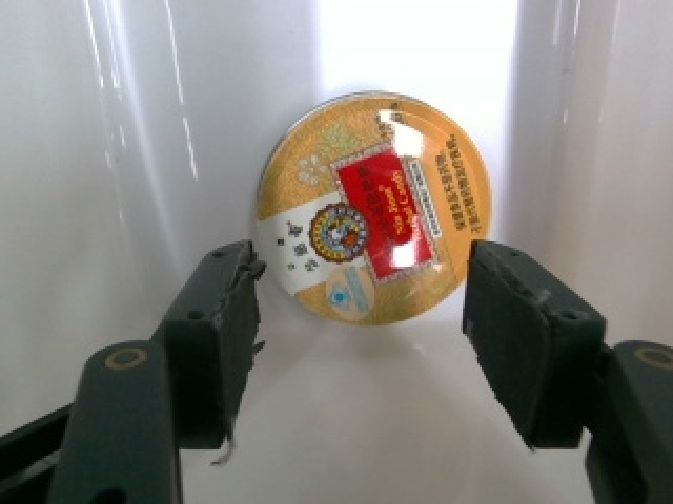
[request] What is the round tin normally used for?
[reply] It is normally used for holding and storing candy.
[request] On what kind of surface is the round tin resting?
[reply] It is resting on a smooth, glossy white surface that appears to be the inside of a container.
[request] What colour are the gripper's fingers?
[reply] Black
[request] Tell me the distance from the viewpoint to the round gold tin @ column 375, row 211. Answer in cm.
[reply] 13.3 cm
